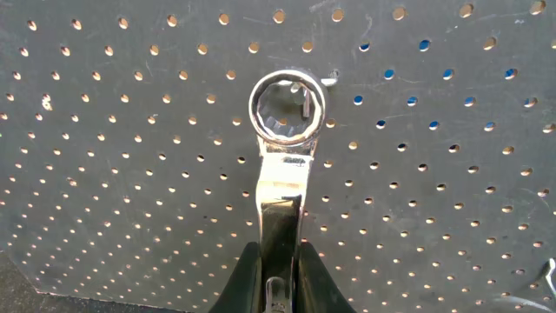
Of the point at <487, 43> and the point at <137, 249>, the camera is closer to the point at <487, 43>.
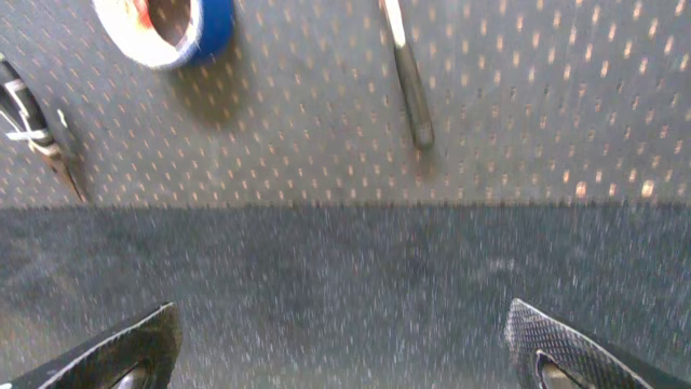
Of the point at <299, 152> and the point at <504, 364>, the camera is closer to the point at <504, 364>.
